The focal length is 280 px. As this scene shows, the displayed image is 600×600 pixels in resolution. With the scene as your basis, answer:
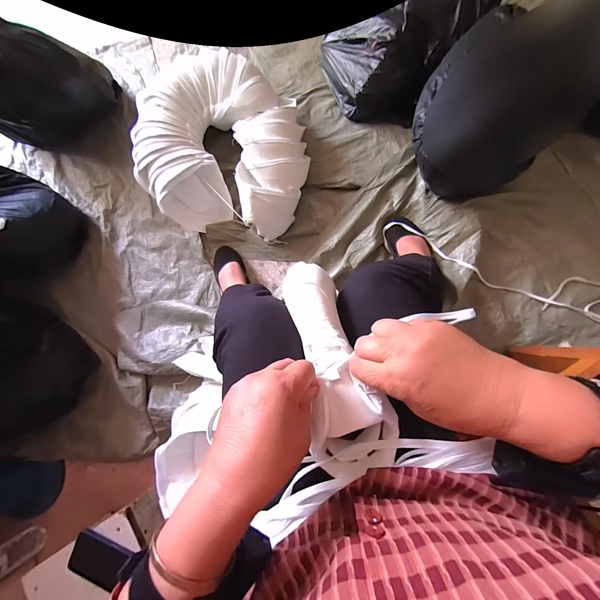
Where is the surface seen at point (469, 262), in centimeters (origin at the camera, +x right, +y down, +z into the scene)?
(43.0, -9.4, 71.2)

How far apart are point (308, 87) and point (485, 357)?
0.990 m

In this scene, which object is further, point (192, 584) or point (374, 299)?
point (374, 299)

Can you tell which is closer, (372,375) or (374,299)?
(372,375)

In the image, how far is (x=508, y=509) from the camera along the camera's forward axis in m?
0.255

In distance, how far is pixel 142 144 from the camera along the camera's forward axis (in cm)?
76.5

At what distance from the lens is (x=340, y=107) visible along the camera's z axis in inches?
33.91

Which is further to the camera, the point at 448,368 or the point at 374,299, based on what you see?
the point at 374,299

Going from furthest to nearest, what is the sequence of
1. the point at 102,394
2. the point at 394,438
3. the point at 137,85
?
the point at 137,85 → the point at 102,394 → the point at 394,438

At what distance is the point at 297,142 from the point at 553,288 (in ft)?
2.608

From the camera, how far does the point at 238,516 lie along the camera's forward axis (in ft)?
0.638

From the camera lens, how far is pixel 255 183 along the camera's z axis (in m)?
0.806

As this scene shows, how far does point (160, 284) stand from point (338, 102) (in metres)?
0.779

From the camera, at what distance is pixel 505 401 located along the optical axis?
20.6 cm

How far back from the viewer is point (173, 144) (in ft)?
2.494

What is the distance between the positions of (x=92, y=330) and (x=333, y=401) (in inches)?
34.48

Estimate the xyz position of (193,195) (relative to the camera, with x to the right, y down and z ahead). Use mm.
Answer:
(-305, -299, 807)

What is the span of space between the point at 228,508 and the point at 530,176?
1001 mm

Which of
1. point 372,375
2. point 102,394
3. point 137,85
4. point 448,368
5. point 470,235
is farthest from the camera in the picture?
point 137,85

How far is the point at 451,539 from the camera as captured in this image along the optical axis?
0.190 meters

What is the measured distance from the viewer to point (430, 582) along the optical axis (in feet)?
0.539

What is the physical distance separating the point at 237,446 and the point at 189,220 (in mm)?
752

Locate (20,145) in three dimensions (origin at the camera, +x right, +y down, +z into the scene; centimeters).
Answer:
(-99.8, -55.1, 100.5)
